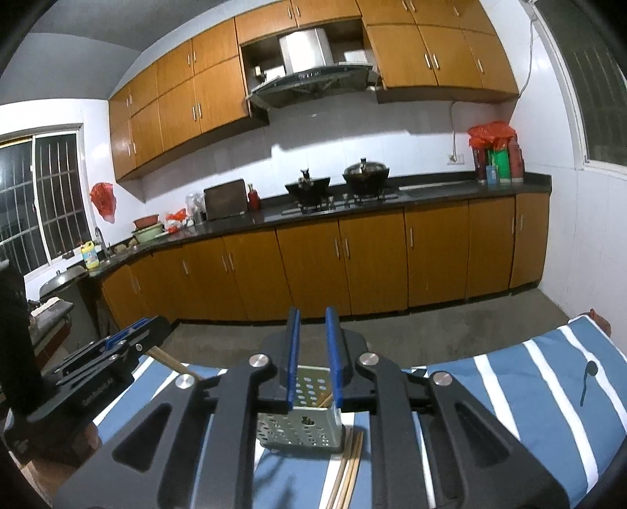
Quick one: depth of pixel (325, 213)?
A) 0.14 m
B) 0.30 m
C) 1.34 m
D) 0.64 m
C)

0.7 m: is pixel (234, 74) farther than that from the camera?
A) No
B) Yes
B)

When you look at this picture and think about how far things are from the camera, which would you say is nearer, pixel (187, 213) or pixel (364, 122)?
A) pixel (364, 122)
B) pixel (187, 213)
A)

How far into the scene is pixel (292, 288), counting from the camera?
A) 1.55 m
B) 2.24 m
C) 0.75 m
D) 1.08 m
A)

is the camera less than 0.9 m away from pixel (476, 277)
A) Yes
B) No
B)

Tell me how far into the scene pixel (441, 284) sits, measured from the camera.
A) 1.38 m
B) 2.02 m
A)

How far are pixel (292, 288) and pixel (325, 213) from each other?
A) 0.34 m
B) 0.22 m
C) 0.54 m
C)

